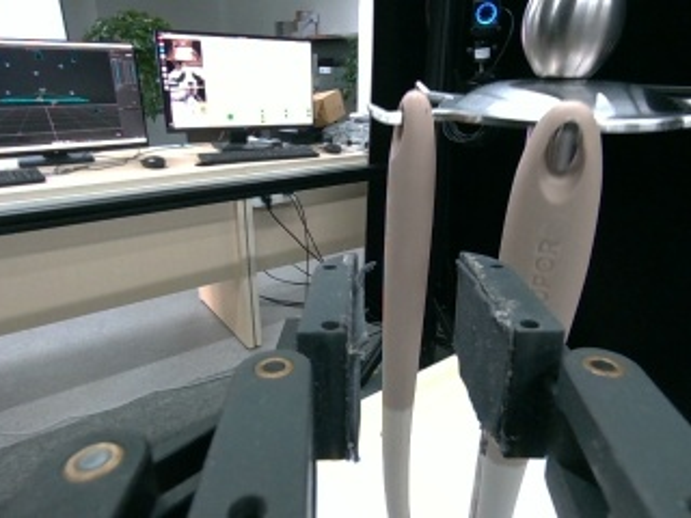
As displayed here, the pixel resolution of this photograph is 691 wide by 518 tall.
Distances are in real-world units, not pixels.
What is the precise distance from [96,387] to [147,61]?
247.6 cm

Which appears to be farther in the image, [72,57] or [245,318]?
[245,318]

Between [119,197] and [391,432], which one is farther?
[119,197]

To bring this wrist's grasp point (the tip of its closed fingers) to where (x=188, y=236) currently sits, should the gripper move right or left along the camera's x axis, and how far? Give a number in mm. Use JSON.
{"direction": "left", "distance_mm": 543}

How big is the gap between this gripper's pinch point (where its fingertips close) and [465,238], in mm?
1490

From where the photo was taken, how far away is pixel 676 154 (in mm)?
1006

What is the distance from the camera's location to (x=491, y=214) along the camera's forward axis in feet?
4.719

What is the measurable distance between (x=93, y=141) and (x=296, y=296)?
1.074 m

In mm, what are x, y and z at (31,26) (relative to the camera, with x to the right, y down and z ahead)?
(-2855, -2117, 4404)

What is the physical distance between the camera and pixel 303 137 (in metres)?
2.073

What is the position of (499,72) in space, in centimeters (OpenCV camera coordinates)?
(43.7, -52.8, 129.8)

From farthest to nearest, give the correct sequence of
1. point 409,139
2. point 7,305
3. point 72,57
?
point 72,57, point 7,305, point 409,139

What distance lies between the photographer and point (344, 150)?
191.4cm

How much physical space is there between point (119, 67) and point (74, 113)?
0.719 ft

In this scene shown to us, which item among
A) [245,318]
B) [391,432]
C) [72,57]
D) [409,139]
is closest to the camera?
[409,139]

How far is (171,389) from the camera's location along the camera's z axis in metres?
1.685

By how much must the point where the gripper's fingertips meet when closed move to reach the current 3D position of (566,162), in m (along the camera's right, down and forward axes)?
(0.043, -0.033, 0.008)

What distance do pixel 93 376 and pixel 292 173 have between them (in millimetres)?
1143

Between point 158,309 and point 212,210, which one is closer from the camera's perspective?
point 212,210

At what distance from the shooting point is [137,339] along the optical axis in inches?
78.33

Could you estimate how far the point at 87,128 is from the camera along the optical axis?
5.492 feet

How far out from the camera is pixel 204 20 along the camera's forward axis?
5.477 meters

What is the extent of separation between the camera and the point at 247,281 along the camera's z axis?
1.822 m

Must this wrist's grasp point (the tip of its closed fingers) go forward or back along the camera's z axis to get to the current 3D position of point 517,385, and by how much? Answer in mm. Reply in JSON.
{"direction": "back", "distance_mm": 37}

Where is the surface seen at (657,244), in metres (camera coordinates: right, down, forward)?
(0.745, -0.034, 1.074)

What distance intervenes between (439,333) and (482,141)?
70.0 cm

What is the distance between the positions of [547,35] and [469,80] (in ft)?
4.201
